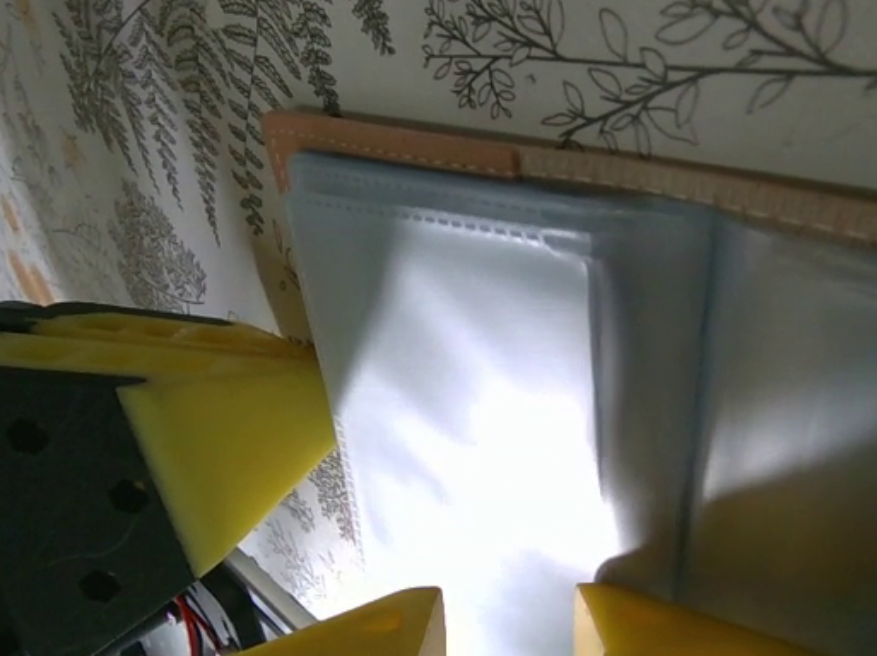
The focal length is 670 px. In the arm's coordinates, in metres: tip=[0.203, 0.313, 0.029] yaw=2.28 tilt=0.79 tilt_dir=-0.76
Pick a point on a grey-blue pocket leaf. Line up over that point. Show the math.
Grey-blue pocket leaf: at (465, 398)
Spot straight below the gripper: (568, 569)
Error right in the image ≈ -0.020 m
Error up in the image ≈ 0.023 m
Image right, in the arm's axes = (cos(yaw), sin(yaw)) = (cos(2.28), sin(2.28)) = (-0.651, 0.759)
Image up, in the arm's axes = (-sin(yaw), cos(yaw)) = (-0.759, -0.651)
Move = error right * image right + error up * image up = -0.020 * (-0.651, 0.759) + 0.023 * (-0.759, -0.651) = (-0.004, -0.030) m
Target = tip + move = (0.203, 0.313) + (-0.004, -0.030) = (0.199, 0.283) m
Distance to move = sqrt((-0.004)^2 + (-0.030)^2) = 0.030 m
Lined up before the move (within 0.02 m)? 0.030 >= 0.02, so no
